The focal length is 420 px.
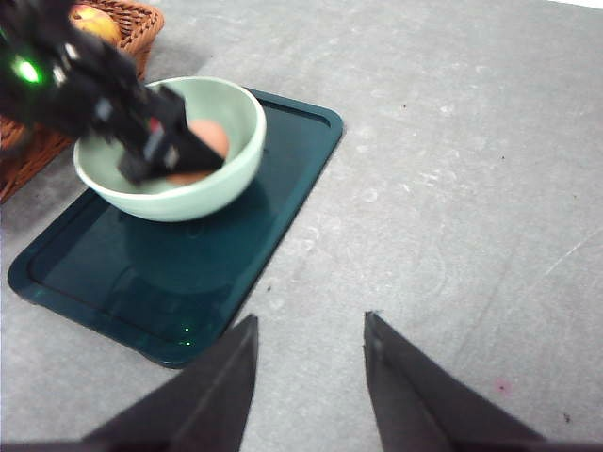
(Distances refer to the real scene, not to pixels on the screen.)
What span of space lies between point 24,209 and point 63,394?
16.4 cm

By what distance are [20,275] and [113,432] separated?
0.284 meters

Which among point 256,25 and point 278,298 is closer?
point 278,298

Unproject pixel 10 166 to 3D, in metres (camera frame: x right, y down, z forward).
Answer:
(-0.230, -0.045, 0.329)

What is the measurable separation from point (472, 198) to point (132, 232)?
270 millimetres

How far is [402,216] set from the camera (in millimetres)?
337

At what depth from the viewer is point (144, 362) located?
26.6 centimetres

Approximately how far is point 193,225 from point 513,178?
26.6 centimetres

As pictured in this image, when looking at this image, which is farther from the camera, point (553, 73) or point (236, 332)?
point (553, 73)

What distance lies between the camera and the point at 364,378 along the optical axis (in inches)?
10.24

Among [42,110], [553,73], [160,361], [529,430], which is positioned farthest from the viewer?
[553,73]

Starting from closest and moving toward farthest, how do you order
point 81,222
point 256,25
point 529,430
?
point 529,430
point 81,222
point 256,25

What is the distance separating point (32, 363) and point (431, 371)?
26.9 centimetres

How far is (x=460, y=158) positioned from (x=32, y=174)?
366mm

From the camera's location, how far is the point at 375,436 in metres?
0.240

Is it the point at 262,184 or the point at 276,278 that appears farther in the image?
the point at 262,184

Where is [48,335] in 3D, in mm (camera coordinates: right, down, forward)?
(-168, 72, 276)

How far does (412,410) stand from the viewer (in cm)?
8.1

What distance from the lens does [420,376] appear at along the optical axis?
0.087m

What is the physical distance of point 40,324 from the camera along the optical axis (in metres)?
0.281

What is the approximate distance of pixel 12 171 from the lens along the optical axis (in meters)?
0.334

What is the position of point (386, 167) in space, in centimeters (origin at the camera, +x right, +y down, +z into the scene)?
(6.7, -5.0, 37.1)

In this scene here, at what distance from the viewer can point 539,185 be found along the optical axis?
357 millimetres
